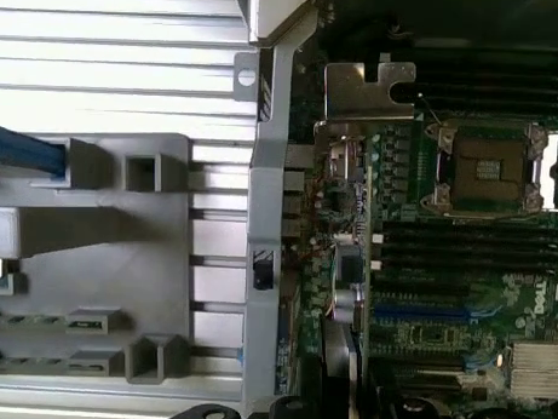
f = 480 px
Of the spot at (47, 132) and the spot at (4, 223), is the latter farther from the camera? no
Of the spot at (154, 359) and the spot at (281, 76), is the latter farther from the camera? no
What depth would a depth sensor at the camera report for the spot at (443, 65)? 369 millimeters
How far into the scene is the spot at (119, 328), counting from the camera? 407 millimeters
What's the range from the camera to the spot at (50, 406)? 418 millimeters
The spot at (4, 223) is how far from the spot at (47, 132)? 175 millimeters
